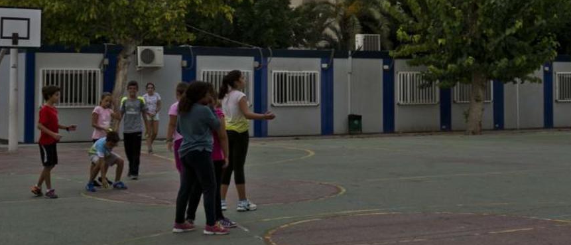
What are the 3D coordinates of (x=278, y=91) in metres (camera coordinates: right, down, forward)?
(-0.25, -1.08, 30.09)

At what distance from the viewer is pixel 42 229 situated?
30.3ft

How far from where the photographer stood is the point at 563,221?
9.28 meters

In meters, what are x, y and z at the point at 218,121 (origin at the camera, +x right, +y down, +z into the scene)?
(-0.67, -0.01, 8.75)

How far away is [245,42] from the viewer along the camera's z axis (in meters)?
44.4

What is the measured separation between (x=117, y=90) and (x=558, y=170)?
15066mm

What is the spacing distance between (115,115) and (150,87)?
4.38m

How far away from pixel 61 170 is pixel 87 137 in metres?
11.2

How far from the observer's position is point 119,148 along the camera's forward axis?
76.2 ft

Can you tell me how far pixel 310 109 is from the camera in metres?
30.6

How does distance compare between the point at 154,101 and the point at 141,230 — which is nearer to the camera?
the point at 141,230

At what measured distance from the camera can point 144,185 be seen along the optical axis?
13.6 meters

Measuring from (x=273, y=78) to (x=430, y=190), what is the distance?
703 inches

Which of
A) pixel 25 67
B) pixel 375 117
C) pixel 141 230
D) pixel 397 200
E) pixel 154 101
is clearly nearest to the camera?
pixel 141 230

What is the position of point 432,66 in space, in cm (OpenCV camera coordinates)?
(510, -193, 2974)

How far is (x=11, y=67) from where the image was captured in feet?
75.7

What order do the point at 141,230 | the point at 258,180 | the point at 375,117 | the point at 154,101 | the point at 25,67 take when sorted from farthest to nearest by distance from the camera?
1. the point at 375,117
2. the point at 25,67
3. the point at 154,101
4. the point at 258,180
5. the point at 141,230

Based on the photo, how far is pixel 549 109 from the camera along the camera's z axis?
34.8 metres

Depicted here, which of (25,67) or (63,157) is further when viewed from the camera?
(25,67)

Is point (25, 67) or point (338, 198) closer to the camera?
point (338, 198)

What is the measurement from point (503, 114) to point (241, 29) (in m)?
16.0

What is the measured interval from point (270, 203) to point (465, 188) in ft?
10.4

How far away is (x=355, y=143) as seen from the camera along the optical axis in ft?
82.0
